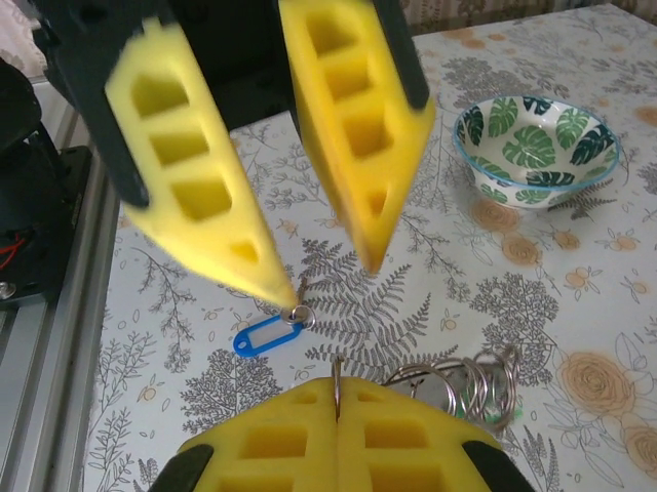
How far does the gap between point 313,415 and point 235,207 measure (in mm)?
44

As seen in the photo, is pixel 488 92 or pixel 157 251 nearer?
pixel 157 251

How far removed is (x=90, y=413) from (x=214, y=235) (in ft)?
0.775

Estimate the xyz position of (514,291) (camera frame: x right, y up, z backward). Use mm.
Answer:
(132, -33, -288)

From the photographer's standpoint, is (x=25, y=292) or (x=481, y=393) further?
(x=25, y=292)

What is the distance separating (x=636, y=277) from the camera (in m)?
0.289

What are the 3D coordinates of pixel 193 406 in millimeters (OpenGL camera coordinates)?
(-86, -100, -249)

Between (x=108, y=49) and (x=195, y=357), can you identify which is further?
(x=195, y=357)

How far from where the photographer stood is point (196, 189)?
0.085 metres

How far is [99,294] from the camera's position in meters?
0.314

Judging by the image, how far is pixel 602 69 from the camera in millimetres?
481

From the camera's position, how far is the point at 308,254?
0.322 metres

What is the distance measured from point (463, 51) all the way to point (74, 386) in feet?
1.850

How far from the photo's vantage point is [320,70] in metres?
0.086

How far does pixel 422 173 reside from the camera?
0.377 m

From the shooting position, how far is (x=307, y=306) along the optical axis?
286mm

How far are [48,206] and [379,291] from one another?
287mm
